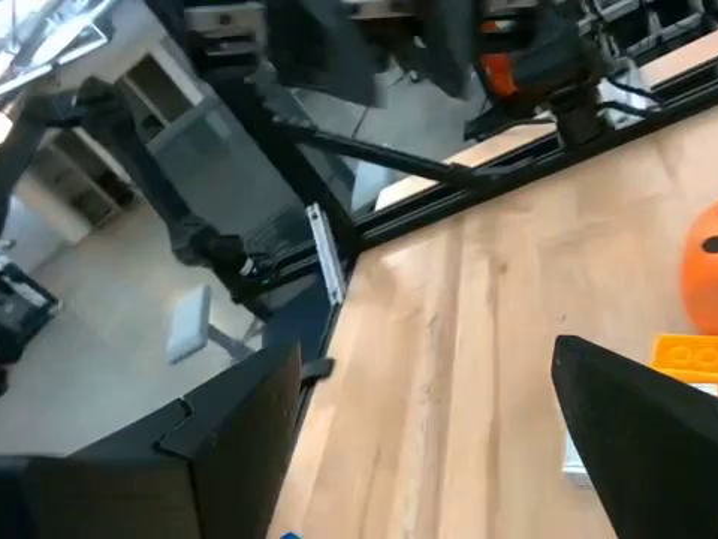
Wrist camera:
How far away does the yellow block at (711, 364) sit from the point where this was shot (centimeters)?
Roughly 29.9 cm from the viewpoint.
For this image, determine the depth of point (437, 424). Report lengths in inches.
The depth is 16.6 in.
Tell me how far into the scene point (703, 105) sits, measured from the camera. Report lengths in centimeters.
It's roughly 51.7 cm from the lens.
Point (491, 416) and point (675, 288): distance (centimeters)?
That's roughly 18.3 cm.
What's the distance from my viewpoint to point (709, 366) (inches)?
Looks like 11.8 in.
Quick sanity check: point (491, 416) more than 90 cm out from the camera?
no
